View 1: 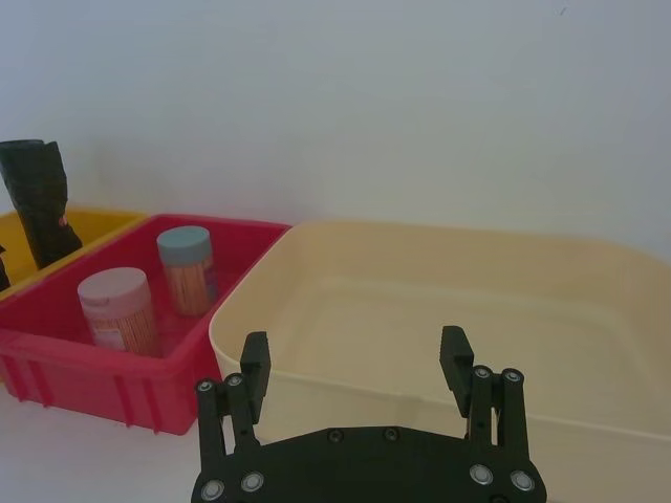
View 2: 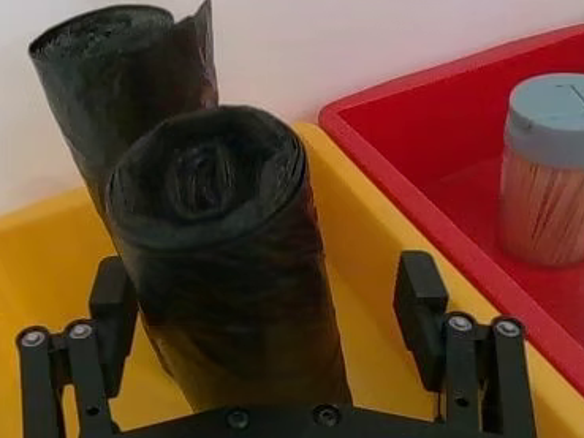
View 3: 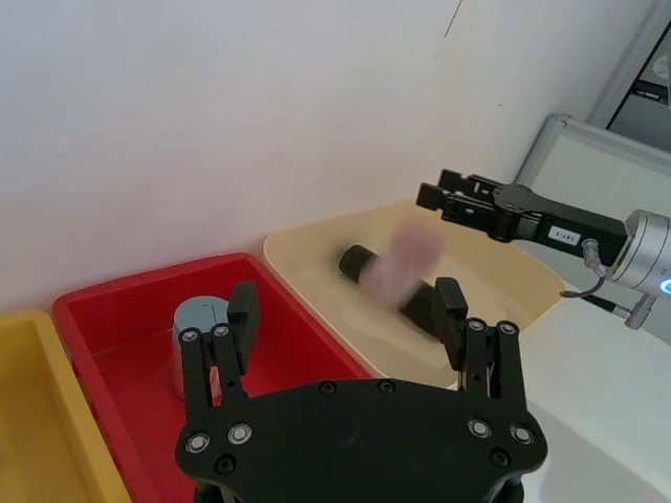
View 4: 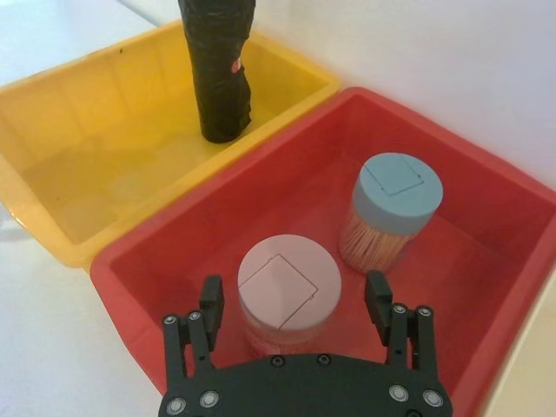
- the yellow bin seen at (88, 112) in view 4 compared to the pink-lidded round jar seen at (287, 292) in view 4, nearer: pink-lidded round jar
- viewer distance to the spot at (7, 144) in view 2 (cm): 28.2
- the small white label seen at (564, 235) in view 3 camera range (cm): 31.5
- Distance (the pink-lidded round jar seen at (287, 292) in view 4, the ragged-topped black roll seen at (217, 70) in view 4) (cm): 19.1
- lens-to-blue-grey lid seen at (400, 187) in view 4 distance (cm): 19.9
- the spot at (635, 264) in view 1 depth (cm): 38.4
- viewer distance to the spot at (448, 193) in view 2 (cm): 37.7
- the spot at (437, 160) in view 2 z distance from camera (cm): 38.1
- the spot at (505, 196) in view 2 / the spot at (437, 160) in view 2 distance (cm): 7.4
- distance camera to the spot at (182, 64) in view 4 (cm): 34.7
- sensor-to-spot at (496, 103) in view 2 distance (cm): 38.1
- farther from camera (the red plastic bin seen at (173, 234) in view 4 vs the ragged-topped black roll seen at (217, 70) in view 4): ragged-topped black roll
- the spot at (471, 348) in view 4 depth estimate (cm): 17.4
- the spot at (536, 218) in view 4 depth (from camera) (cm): 23.3
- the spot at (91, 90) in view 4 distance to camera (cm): 30.2
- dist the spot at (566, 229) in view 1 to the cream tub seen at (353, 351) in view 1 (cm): 23.8
